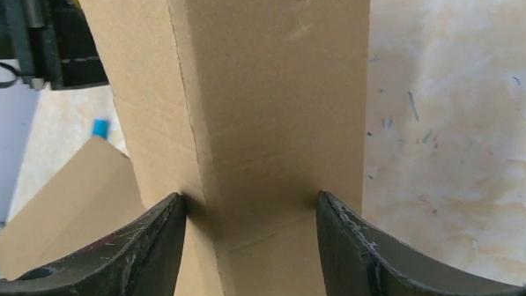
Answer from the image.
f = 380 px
Input: Forward gap along the gripper's axis between gripper tips and the cardboard located at <228, 14>?
Output: 0.7 in
Input: How far to the left or right of where the gripper is pointing is the cardboard located at <228, 14>?
Output: Left 0.2 in
